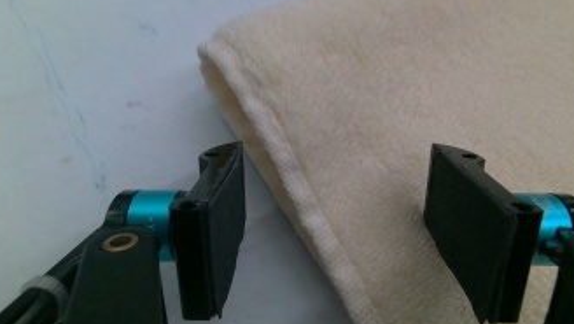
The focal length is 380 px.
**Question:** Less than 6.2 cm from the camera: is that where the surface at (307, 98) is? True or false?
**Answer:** False.

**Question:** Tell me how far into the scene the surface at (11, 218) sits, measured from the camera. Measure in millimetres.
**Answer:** 105

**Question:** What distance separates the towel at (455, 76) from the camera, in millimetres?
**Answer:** 120

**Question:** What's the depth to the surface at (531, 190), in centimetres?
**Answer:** 10.1

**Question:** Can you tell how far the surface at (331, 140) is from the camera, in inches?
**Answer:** 3.7

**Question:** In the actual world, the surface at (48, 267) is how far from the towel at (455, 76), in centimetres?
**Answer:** 13.0

